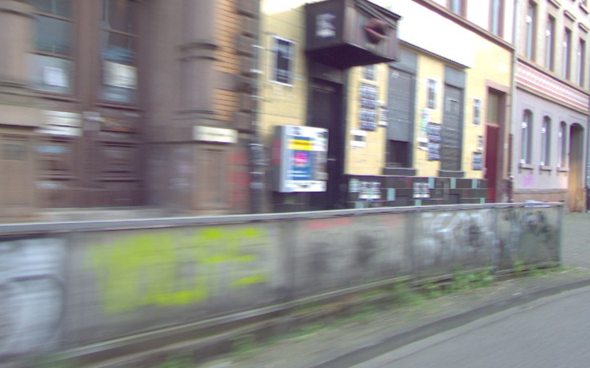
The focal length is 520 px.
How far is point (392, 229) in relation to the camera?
227 inches

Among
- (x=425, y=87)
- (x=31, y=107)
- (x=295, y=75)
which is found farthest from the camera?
(x=425, y=87)

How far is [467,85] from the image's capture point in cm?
1429

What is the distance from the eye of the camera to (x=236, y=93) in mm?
7906

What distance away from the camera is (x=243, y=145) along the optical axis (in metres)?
7.76

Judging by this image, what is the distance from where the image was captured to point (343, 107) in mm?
10141

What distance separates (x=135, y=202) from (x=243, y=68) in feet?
8.38

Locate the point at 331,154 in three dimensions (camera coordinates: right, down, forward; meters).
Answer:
(0.66, -0.54, 10.06)

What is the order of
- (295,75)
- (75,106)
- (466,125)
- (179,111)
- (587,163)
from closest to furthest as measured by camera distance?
(75,106)
(179,111)
(295,75)
(466,125)
(587,163)

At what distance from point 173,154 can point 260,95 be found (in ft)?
6.36

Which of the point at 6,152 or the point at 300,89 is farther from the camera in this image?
the point at 300,89

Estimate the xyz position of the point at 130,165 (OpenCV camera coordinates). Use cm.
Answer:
(-229, -25, 701)

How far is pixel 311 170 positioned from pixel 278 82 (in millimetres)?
1506

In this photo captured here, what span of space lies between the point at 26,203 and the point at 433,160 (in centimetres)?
973

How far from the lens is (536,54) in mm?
18846

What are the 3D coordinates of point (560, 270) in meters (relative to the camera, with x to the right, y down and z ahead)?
(4.02, 1.28, 8.57)

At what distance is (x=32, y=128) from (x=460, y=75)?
11.1 metres

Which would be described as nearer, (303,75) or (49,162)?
(49,162)

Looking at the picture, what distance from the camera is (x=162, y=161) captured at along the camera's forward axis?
7.05m

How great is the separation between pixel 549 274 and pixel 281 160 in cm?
426

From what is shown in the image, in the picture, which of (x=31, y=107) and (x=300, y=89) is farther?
(x=300, y=89)

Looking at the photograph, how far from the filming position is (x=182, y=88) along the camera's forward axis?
6982 millimetres

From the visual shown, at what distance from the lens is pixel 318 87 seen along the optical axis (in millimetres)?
9630
